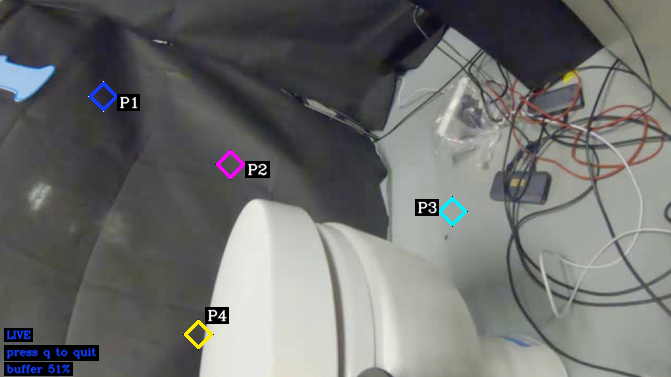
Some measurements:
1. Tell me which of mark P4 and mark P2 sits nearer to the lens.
mark P4
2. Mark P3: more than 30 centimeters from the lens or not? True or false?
true
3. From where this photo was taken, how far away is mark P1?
75.4 centimeters
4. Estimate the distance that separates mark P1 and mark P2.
43.0 centimeters
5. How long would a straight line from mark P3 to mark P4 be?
61.3 centimeters
